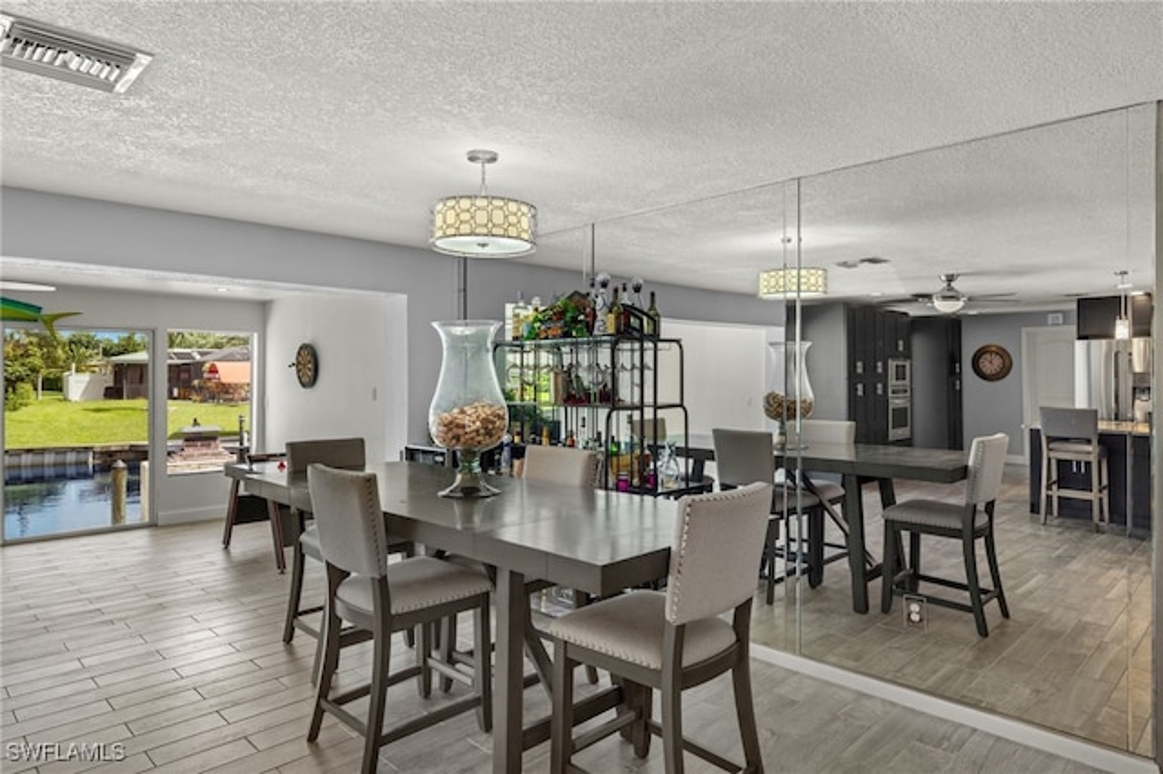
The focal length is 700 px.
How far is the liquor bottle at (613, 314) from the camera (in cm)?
390.2
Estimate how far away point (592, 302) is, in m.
4.11
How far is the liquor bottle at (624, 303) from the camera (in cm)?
389.8
